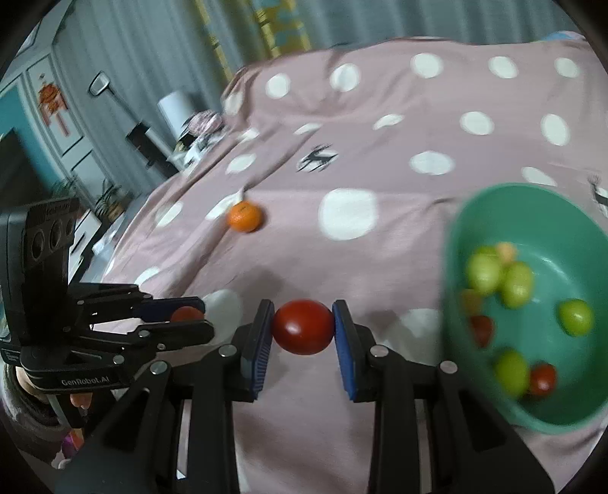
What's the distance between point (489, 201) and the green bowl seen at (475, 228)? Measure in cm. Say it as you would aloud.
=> Three centimetres
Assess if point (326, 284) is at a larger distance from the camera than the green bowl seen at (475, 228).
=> Yep
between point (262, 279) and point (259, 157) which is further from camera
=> Point (259, 157)
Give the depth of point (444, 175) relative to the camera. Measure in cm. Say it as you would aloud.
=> Twenty-eight centimetres
